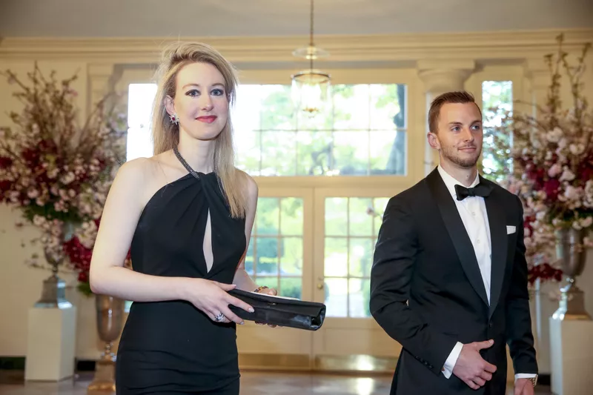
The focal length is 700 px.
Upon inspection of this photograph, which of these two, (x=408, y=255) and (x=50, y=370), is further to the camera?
(x=50, y=370)

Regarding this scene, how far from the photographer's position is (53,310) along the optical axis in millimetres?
6367

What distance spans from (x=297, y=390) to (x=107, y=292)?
14.9ft

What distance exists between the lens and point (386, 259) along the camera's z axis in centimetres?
221

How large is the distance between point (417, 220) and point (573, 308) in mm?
4124

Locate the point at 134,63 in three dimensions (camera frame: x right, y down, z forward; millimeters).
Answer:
(-1671, -1384, 7254)

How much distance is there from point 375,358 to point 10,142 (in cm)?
428

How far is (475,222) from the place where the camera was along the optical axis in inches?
90.5

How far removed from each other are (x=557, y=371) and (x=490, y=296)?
413cm

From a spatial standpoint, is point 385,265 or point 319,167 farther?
point 319,167

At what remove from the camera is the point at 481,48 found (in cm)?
680

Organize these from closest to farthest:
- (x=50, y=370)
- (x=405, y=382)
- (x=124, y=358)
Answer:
1. (x=124, y=358)
2. (x=405, y=382)
3. (x=50, y=370)

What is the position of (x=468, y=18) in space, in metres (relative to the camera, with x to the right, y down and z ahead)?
(1.54, -1.60, 6.30)

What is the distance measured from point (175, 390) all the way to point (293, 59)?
563cm

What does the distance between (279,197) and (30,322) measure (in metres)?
2.68

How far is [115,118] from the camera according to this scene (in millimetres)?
7020

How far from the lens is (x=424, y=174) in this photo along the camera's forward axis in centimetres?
716

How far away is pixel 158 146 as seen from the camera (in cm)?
202

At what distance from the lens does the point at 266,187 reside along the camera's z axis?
7.31 metres

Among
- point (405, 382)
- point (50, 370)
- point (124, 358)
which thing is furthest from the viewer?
point (50, 370)

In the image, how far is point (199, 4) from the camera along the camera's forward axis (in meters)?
5.96

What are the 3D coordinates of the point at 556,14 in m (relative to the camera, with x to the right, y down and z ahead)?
(2.28, -1.61, 6.18)

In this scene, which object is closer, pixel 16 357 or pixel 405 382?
pixel 405 382
